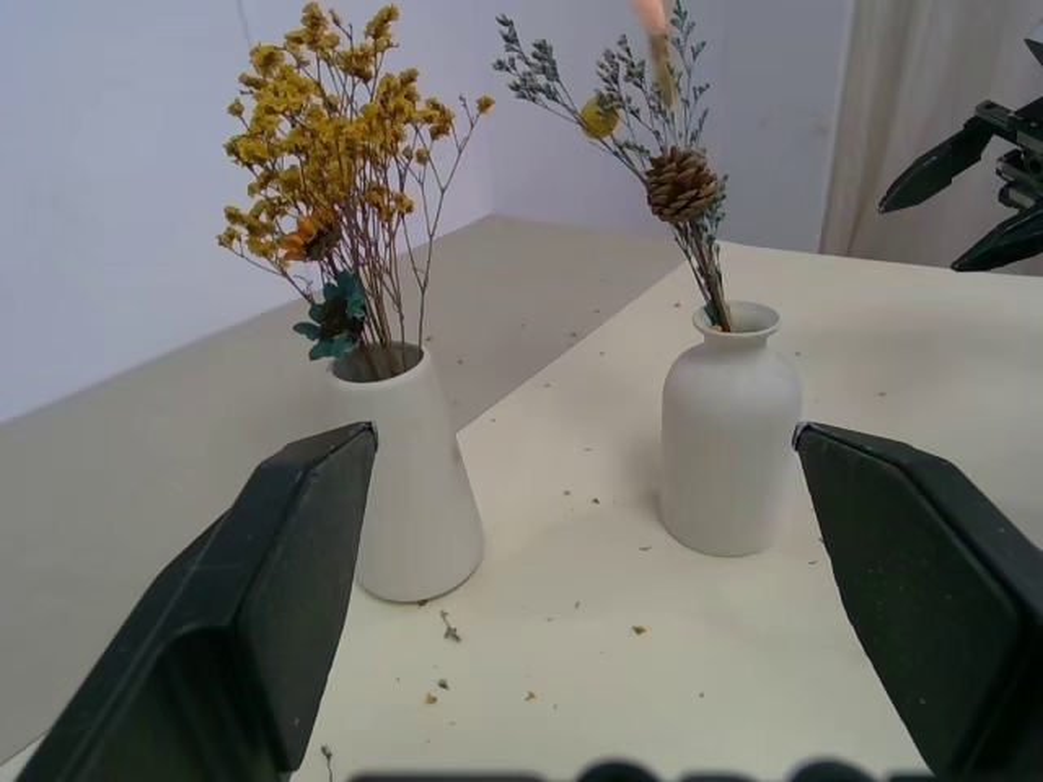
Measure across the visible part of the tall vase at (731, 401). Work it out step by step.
Real size: about 14.6 cm
Edge pixels: (722, 556), (737, 302)
Size in the image = sqrt((737 - 722)^2 + (556 - 302)^2) = 254 px
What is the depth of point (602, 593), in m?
0.360
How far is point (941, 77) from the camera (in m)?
1.305
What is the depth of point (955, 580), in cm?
6.6
